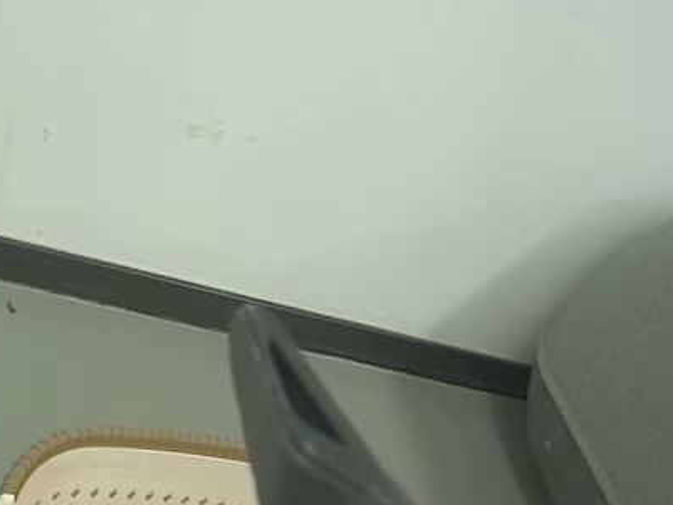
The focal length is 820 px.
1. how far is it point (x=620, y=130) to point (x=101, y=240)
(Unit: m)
Somewhere around 0.438 meters.
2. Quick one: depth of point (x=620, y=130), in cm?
Estimated at 76.5 centimeters.
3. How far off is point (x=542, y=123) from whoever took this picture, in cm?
Looks like 74.4 centimeters.
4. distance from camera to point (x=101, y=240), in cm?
Depth: 71.9 centimeters.
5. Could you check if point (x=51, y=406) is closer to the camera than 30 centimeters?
No
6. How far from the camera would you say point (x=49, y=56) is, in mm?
603 millimeters or so.
